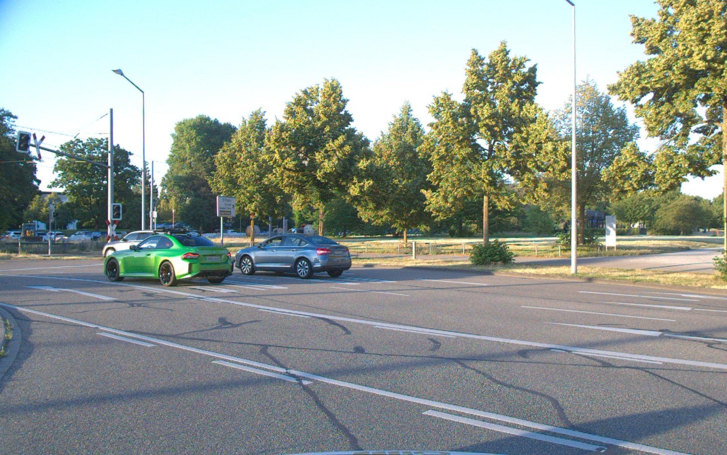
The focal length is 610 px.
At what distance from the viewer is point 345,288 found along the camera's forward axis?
56.1 ft

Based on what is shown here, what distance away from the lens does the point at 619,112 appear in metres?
31.5

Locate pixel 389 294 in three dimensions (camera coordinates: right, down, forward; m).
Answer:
(0.50, 1.68, 15.26)

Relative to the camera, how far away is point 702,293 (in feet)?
55.1

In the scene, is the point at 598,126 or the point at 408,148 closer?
the point at 598,126

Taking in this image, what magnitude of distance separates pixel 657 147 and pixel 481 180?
697cm

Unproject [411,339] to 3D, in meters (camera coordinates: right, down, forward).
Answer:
(0.61, 1.59, 8.80)

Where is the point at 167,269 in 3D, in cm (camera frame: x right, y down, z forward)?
(-569, 121, 1720)

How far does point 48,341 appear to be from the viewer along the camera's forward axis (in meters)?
8.28

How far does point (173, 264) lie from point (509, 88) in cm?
1544

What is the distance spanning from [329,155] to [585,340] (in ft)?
81.0

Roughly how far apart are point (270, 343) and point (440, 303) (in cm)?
584

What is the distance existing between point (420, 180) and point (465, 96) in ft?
40.6

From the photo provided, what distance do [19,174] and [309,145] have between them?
4064cm

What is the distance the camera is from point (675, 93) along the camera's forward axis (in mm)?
21277

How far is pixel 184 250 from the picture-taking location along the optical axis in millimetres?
16839

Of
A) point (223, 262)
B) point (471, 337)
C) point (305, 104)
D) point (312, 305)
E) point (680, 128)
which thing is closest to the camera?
point (471, 337)

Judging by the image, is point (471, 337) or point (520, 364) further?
point (471, 337)

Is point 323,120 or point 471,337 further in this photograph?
point 323,120

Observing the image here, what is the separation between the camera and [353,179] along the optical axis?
3294 cm

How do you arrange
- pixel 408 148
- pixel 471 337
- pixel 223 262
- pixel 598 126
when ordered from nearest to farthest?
pixel 471 337, pixel 223 262, pixel 598 126, pixel 408 148

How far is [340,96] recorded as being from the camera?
3333cm

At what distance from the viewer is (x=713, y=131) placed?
21.3 metres
